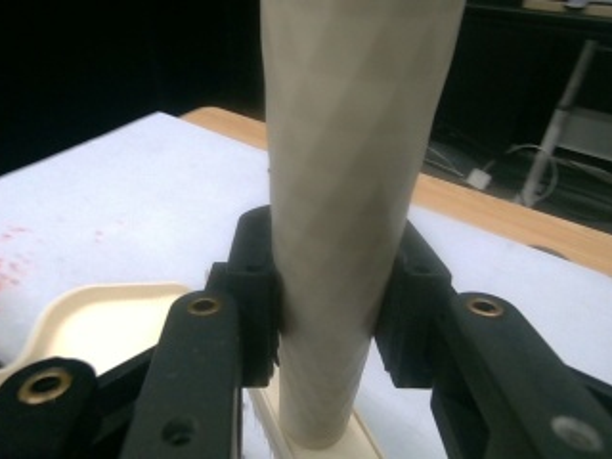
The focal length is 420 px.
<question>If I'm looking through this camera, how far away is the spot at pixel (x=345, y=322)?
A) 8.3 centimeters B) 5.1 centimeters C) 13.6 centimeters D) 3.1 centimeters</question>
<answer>A</answer>
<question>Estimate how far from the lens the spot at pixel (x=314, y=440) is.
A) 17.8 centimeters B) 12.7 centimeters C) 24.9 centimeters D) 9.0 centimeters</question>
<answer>B</answer>
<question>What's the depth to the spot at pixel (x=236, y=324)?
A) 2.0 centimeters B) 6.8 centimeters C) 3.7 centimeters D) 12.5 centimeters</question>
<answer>B</answer>
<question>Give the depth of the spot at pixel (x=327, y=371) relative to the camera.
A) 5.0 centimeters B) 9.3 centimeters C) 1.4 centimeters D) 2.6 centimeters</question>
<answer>B</answer>
